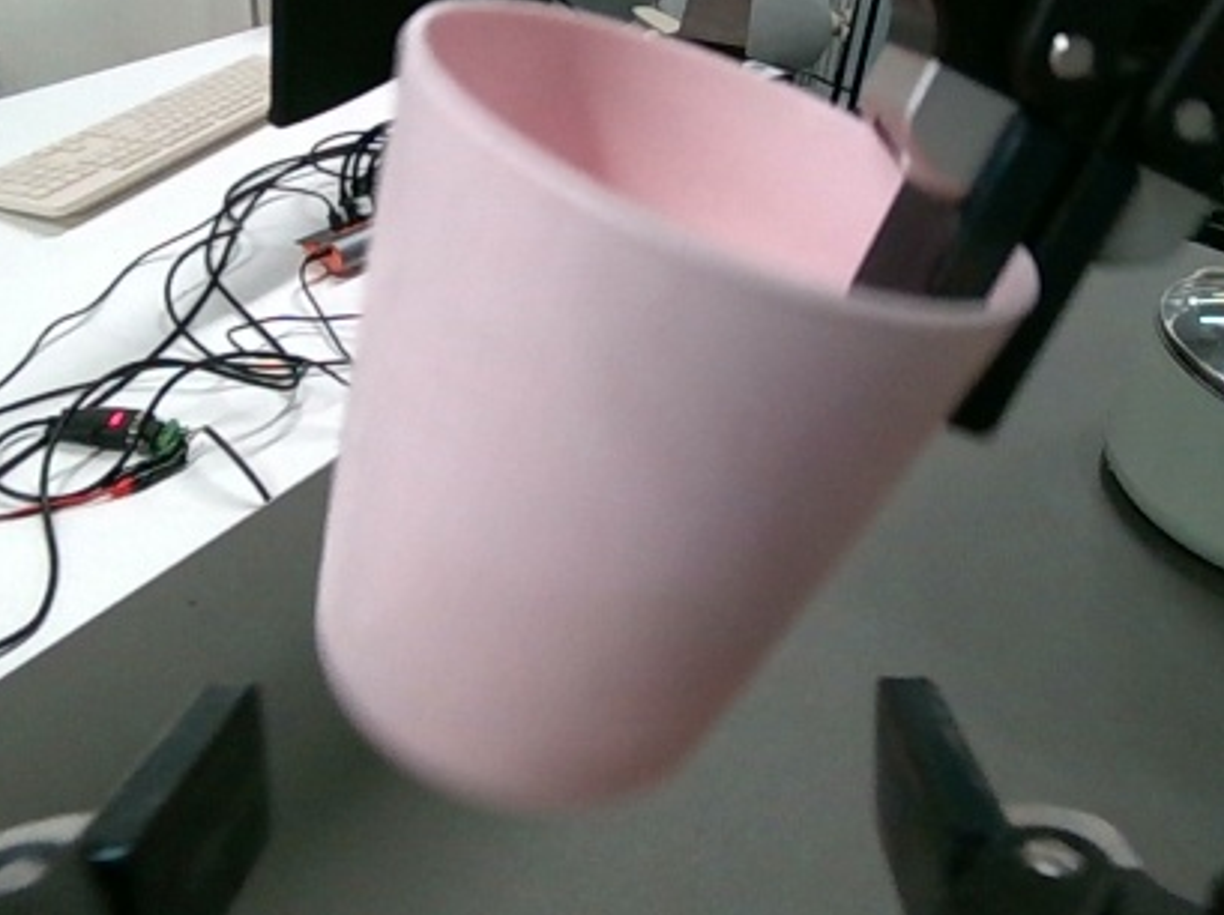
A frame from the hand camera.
Prompt: What's the pink cup at <632, 417>'s width?
Response: approx. 8.2 centimetres

Prompt: how long is the pink cup at <632, 417> actually, not in the image
Response: approx. 13.0 centimetres

Prompt: What's the distance from my viewpoint to the pink cup at <632, 417>?
Response: approx. 15.0 centimetres

